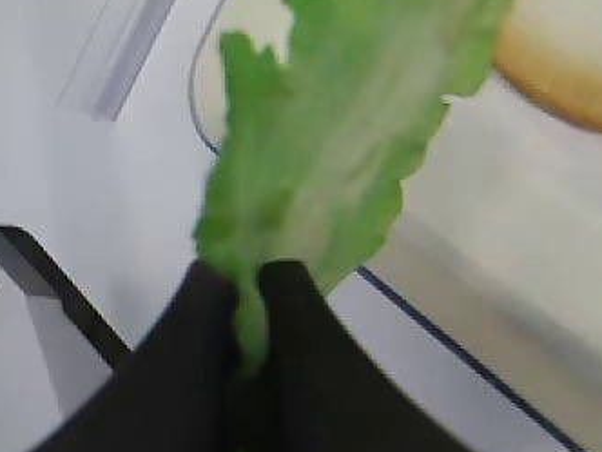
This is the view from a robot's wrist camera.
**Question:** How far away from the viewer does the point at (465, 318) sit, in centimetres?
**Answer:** About 26.7 cm.

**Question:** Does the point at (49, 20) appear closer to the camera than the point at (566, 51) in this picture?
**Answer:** No.

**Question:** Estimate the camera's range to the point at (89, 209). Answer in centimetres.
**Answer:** About 38.1 cm.

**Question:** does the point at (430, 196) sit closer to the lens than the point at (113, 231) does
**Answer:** Yes.

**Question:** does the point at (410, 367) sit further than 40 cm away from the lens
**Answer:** No.

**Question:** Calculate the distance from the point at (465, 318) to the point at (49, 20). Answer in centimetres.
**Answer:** About 25.4 cm.

